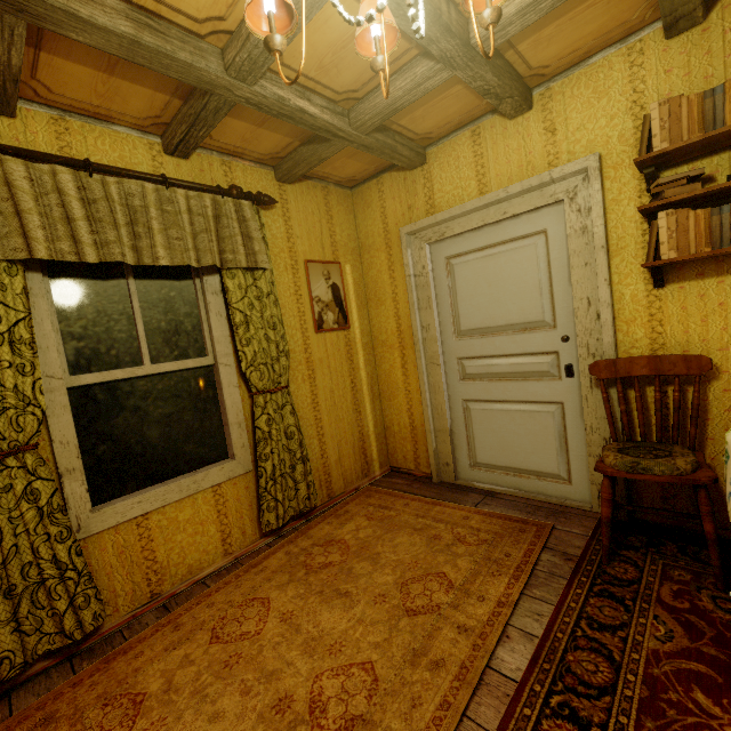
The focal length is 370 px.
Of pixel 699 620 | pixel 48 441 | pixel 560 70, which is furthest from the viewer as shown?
pixel 560 70

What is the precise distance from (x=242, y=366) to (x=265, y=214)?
1248 mm

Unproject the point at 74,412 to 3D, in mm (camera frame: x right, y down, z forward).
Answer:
(-1643, 268, 2066)

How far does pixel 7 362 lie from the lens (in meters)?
1.72

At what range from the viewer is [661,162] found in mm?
1990

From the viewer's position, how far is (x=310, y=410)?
124 inches

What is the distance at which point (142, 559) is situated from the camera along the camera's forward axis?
2191 mm

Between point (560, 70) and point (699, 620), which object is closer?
point (699, 620)

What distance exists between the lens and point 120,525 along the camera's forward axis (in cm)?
212

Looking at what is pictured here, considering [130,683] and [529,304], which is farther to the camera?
[529,304]

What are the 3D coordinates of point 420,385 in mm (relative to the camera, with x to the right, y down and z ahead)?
(510, 184, 3367)

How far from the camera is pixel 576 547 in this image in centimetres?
224

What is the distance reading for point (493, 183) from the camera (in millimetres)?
2695

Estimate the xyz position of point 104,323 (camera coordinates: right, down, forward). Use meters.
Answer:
(-1.56, -0.25, 2.19)

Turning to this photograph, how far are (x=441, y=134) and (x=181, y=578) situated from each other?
367 centimetres

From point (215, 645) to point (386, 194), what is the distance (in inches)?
137

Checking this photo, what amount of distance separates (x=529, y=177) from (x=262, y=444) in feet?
8.78

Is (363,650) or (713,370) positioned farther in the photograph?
(713,370)

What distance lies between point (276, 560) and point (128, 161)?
108 inches

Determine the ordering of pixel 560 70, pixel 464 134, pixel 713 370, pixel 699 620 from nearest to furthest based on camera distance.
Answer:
1. pixel 699 620
2. pixel 713 370
3. pixel 560 70
4. pixel 464 134

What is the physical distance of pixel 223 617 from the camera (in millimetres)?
2051

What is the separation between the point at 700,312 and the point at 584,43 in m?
1.66

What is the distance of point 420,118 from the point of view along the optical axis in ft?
8.50
